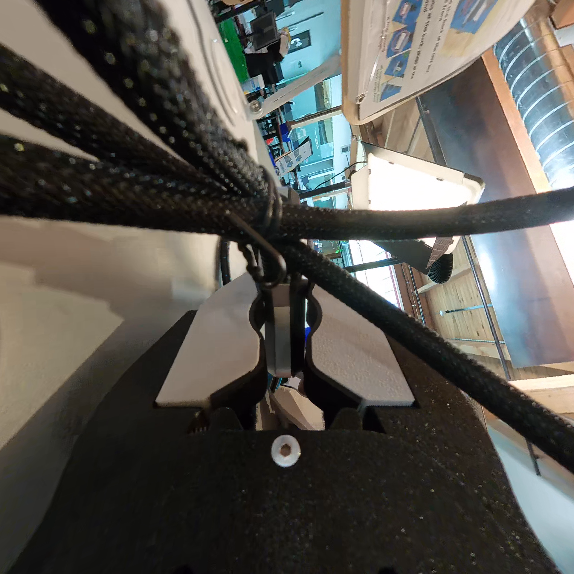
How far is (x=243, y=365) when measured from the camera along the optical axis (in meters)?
0.072

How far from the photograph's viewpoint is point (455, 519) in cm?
4.1

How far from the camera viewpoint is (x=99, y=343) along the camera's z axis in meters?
0.080

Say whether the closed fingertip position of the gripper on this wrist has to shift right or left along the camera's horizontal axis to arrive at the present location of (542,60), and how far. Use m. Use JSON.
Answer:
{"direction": "right", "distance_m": 1.570}

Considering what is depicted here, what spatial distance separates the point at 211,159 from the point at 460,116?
314.7 centimetres

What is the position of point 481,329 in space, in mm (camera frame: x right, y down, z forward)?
(3255, 719, 4036)

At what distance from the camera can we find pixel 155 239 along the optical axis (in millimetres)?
116

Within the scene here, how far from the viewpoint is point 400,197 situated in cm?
62.4

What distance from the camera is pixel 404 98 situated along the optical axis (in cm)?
37.0

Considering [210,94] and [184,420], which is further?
[210,94]

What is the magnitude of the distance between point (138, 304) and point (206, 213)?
65mm

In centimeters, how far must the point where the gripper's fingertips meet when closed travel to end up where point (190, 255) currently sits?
5.7

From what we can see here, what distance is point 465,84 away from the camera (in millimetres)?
2291

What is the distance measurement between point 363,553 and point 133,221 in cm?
7.1

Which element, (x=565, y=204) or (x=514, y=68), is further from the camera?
(x=514, y=68)

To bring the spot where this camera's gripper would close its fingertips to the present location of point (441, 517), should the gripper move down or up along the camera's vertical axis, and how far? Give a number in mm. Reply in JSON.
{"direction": "down", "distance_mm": 49}

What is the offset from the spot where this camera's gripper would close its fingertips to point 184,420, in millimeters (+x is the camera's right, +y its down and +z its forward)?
(-25, 42, -85)

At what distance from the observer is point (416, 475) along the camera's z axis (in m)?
0.046

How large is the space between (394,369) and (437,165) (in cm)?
56.3

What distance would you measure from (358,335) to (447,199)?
582 millimetres

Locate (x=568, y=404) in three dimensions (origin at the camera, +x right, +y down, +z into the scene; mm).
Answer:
(1721, 721, 1472)

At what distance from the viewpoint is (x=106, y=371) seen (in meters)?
0.080

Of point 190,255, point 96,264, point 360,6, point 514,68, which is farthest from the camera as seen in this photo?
point 514,68

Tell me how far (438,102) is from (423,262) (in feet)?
8.644

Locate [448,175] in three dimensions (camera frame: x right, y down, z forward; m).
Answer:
(0.322, -0.224, 0.481)

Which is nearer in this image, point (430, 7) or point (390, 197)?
point (430, 7)

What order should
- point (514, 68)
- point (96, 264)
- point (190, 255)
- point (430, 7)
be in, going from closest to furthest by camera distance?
point (96, 264), point (190, 255), point (430, 7), point (514, 68)
